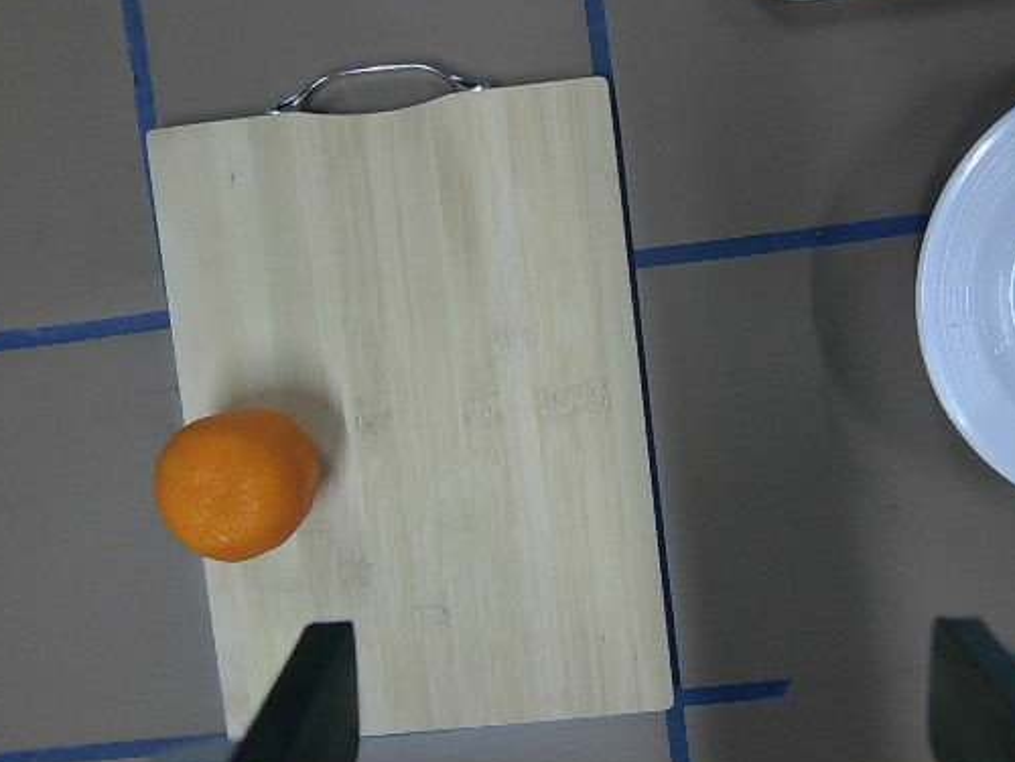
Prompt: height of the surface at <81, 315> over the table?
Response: 0 millimetres

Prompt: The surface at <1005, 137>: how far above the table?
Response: 34 millimetres

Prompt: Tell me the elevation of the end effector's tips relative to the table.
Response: 343 millimetres

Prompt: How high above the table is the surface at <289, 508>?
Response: 64 millimetres

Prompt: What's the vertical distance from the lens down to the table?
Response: 498 millimetres

